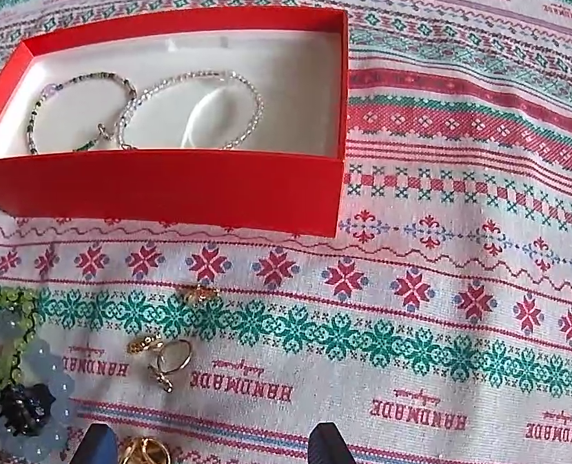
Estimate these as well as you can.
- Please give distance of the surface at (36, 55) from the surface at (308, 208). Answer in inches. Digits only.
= 7
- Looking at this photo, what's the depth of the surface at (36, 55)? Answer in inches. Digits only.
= 8
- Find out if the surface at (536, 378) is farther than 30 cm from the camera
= no
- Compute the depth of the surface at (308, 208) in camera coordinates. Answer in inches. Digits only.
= 7
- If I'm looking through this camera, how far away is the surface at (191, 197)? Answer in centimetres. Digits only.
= 17
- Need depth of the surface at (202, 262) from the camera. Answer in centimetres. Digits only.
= 18
